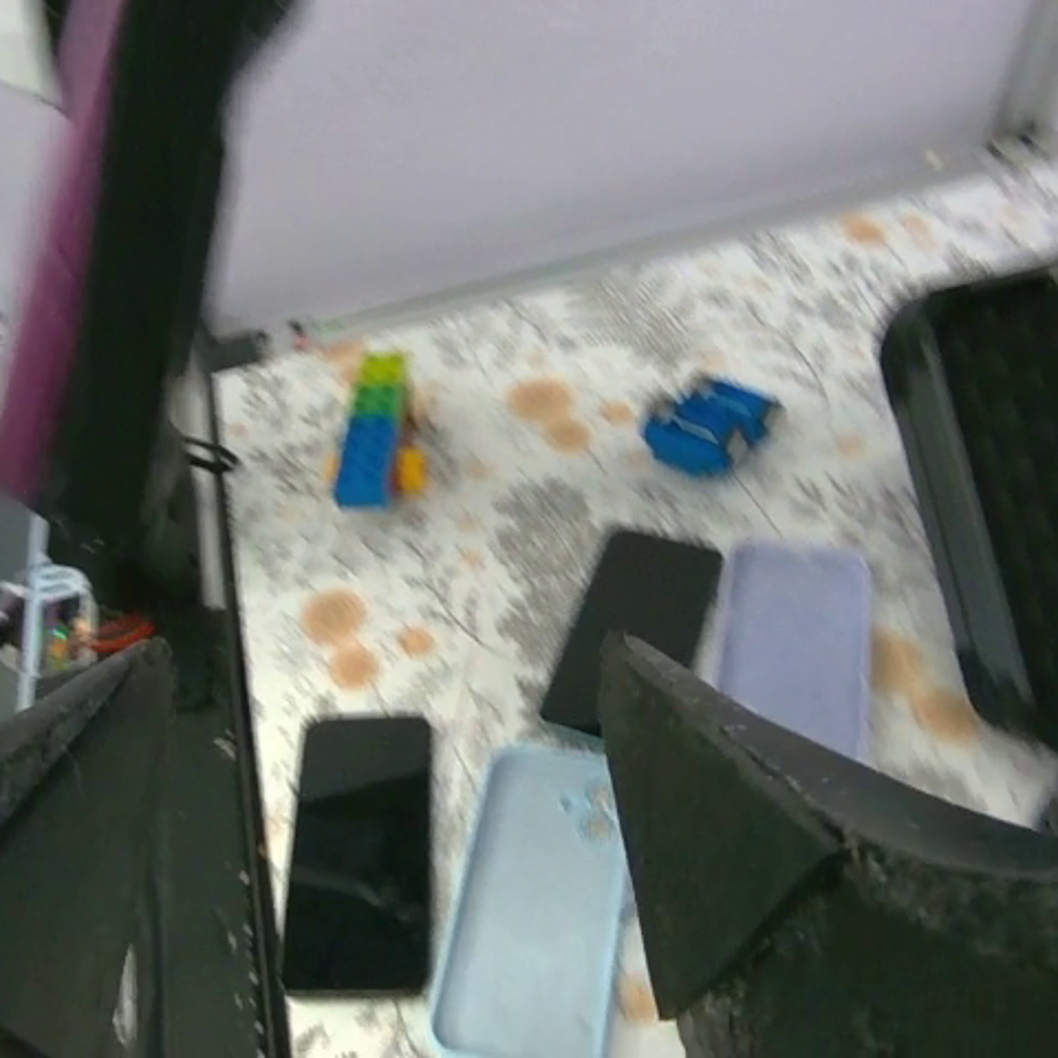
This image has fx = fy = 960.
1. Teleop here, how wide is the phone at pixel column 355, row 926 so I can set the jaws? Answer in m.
Approximately 0.070 m.
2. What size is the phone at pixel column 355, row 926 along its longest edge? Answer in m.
Approximately 0.140 m.
